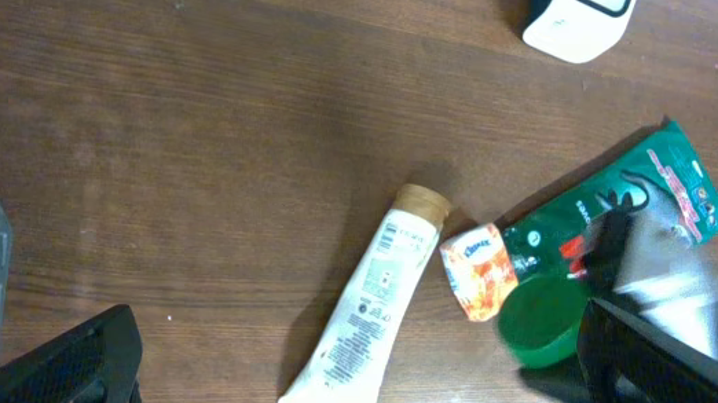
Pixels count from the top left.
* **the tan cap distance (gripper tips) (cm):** 28.1
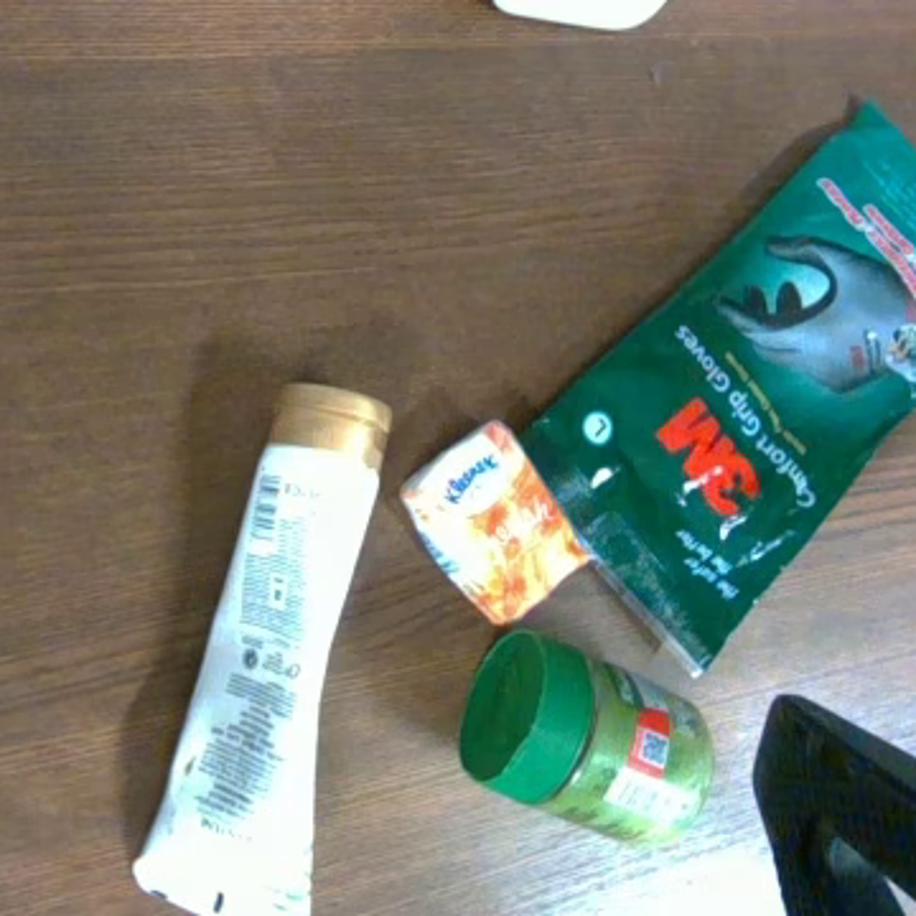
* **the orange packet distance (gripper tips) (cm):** 26.4
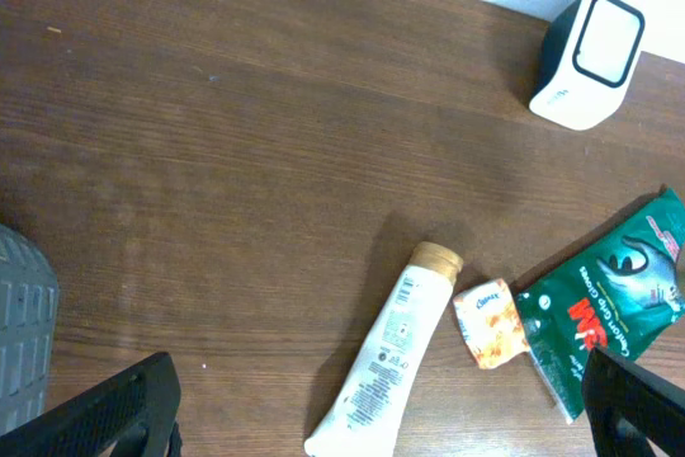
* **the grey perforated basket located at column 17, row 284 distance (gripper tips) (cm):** 23.7
